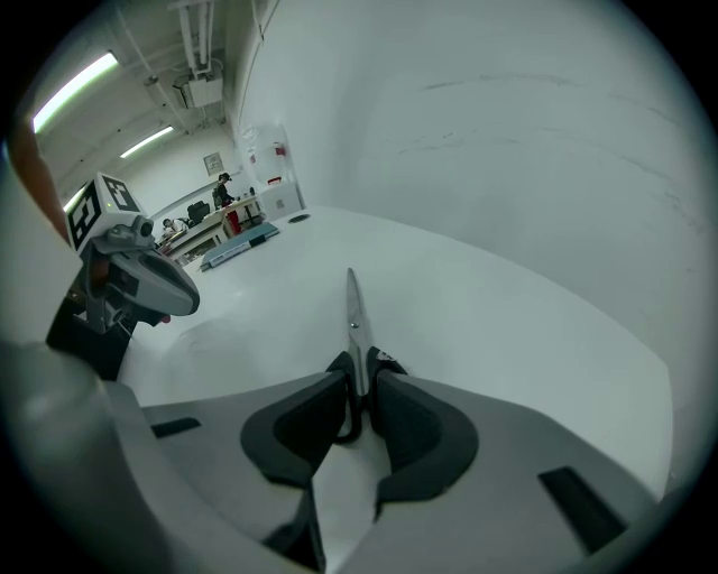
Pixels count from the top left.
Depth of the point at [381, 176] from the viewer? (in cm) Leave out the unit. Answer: 52.4
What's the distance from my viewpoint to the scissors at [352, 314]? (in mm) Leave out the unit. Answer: 155
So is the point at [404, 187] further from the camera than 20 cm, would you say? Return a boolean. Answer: True
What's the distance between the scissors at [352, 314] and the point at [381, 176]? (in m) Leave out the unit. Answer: 0.558
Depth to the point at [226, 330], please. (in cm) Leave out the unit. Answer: 16.3
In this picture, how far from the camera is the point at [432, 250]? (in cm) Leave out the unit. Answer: 22.5
